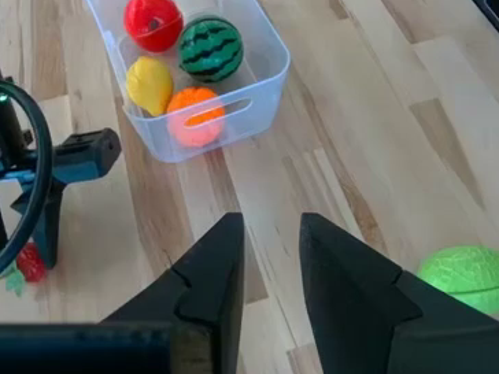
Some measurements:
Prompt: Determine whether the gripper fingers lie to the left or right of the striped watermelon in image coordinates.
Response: Right

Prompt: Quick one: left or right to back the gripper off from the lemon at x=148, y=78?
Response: Right

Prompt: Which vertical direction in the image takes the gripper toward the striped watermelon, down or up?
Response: Up

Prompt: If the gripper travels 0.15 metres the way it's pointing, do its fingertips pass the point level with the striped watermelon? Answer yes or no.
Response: No

